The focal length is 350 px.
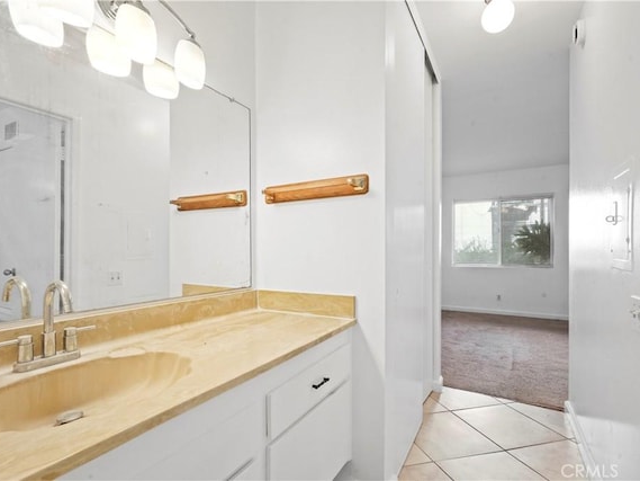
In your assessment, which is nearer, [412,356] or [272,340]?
[272,340]

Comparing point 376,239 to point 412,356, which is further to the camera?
point 412,356

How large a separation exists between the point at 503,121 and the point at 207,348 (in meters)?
4.03

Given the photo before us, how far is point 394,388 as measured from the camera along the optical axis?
1.62 meters

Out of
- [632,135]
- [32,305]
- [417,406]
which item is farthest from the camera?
[417,406]

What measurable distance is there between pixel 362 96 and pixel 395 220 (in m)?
0.57

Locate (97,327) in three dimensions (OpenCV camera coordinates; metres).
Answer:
(-0.74, 0.29, 1.12)

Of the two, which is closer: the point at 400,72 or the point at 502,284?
the point at 400,72

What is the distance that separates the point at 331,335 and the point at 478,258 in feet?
18.9

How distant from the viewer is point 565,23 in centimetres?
230

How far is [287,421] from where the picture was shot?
109 centimetres

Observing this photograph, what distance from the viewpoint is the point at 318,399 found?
128 cm

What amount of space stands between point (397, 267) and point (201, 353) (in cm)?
97

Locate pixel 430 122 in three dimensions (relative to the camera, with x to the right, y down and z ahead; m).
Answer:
(0.87, -0.93, 2.76)

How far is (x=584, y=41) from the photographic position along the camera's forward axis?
194 cm

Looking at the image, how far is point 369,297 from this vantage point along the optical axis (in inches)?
60.3

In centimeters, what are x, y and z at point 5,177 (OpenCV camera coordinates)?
(-90, -18, 95)

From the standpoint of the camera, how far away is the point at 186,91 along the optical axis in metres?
1.50

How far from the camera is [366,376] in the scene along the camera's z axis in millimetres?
1521

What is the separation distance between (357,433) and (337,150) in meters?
1.27

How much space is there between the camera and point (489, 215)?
6.25 meters

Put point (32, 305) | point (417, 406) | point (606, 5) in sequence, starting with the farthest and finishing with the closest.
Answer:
point (417, 406), point (606, 5), point (32, 305)

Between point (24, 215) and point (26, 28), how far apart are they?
534mm
